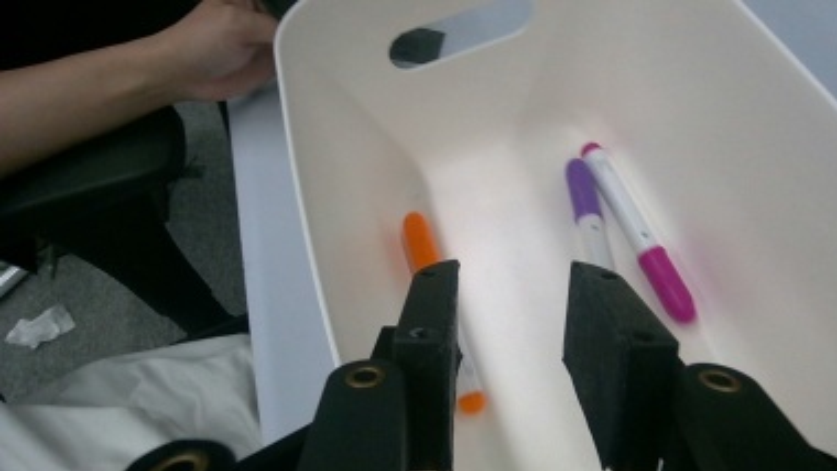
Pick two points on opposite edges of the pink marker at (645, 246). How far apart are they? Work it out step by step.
Actual size: about 12.9 cm
Edges: (588, 146), (688, 320)
Size in pixels = sqrt((688 - 588)^2 + (320 - 146)^2) = 201 px
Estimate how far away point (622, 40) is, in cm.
26.8
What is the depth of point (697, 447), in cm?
6.0
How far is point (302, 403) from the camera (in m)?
0.293
